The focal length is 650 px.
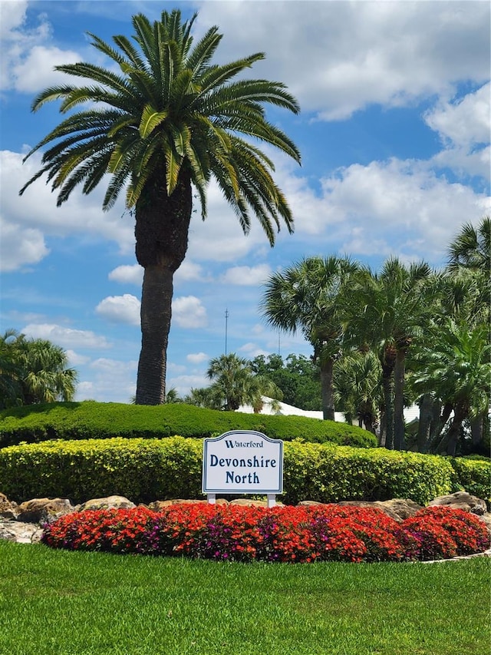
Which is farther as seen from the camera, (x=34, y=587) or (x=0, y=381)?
(x=0, y=381)

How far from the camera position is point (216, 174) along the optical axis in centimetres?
1742

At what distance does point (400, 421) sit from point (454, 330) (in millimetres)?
3495

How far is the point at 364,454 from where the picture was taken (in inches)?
507

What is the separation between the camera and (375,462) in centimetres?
1271

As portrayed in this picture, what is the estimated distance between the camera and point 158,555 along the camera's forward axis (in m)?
7.88

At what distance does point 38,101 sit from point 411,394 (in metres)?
23.4

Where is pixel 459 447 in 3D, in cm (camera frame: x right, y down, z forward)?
(927, 519, 2839)

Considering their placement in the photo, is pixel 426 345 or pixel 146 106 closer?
pixel 146 106

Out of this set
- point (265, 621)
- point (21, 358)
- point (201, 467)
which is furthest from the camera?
point (21, 358)

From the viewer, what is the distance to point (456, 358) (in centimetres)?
1853

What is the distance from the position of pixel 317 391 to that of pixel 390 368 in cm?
4433

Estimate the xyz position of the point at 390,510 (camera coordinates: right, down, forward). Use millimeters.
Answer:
(2430, 3068, 11000)

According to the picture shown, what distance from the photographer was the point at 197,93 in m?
16.5

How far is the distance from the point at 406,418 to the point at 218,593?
4022 cm

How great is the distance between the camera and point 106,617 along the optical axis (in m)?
5.41

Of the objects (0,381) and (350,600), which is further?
(0,381)

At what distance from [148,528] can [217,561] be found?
3.32 ft

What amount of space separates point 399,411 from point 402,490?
8.10 metres

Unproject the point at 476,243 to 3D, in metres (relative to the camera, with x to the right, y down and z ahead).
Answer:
(10.51, -3.80, 29.75)

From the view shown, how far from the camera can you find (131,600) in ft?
19.3

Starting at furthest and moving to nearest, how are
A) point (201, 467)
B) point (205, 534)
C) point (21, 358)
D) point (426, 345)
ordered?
1. point (21, 358)
2. point (426, 345)
3. point (201, 467)
4. point (205, 534)

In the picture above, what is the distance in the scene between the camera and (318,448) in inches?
501
